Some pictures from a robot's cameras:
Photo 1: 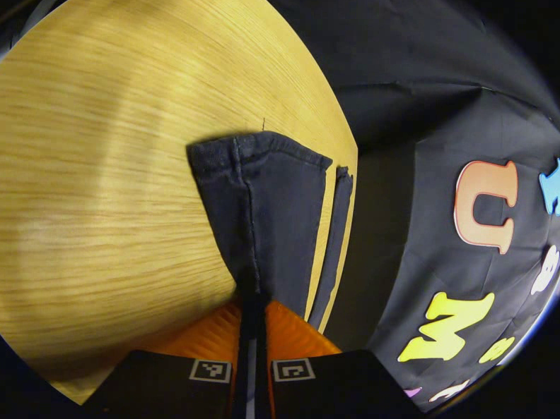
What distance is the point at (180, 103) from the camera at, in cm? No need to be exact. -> 7
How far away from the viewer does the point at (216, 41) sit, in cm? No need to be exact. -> 8
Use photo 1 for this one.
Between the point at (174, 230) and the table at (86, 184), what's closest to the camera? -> table at (86, 184)
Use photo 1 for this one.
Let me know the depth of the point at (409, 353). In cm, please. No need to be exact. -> 50
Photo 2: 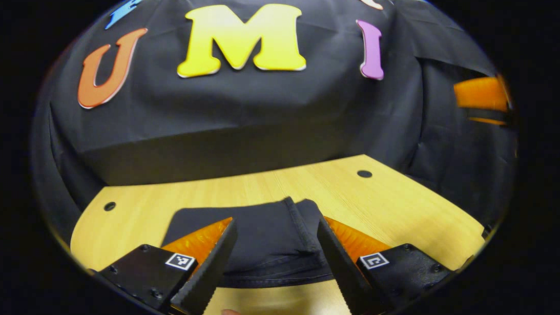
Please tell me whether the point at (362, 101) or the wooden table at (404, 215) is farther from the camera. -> point at (362, 101)
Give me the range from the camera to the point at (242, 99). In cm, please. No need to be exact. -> 40
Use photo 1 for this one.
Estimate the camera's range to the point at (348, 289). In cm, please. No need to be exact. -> 63
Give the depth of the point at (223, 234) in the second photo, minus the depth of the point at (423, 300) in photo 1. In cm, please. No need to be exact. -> -41
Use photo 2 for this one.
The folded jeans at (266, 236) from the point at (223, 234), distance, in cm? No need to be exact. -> 16
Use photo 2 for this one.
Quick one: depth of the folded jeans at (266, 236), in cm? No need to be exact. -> 25
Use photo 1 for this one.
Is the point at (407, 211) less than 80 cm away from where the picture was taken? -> Yes
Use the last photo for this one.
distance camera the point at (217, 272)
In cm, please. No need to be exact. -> 8
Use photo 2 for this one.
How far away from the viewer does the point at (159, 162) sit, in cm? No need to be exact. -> 40
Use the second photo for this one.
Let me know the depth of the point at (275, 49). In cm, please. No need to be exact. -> 36
